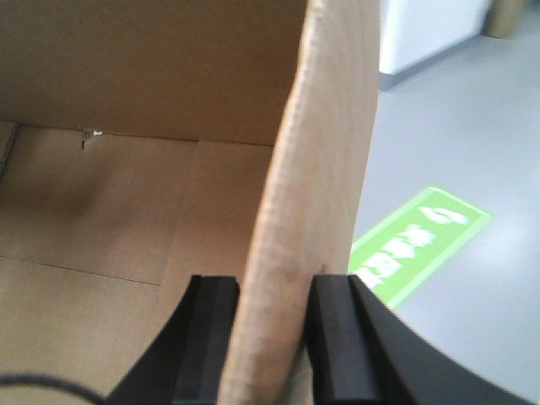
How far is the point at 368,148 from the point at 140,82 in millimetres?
168

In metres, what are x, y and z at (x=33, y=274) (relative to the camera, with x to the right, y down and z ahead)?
(-0.205, 0.075, 0.363)

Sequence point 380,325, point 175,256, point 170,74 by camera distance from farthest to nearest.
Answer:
1. point 175,256
2. point 170,74
3. point 380,325

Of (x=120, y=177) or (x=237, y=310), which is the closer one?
(x=237, y=310)

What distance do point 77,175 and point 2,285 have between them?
0.11 metres

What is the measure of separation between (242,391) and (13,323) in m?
0.35

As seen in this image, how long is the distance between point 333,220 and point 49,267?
31.5 centimetres

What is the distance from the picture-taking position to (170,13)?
8.91 inches

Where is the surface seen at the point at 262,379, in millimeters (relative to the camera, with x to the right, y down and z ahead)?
(-1, 36, 78)

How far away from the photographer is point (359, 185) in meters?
0.24

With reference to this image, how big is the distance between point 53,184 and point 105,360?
17.4 centimetres

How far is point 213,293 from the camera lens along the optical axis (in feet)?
0.33

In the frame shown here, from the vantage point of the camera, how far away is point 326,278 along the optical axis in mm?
103

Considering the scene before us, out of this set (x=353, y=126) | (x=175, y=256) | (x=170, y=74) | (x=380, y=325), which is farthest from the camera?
(x=175, y=256)

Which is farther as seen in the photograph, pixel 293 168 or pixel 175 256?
pixel 175 256

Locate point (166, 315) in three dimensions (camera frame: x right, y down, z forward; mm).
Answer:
(-79, 100, 325)

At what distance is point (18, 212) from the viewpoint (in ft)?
1.27

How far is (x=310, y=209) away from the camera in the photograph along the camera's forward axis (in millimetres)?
96

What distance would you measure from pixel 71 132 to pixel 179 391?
386mm

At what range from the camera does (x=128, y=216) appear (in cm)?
36.9

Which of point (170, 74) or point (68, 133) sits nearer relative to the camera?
point (170, 74)

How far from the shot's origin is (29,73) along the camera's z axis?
31.8 cm

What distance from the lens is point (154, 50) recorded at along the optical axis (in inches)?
10.03
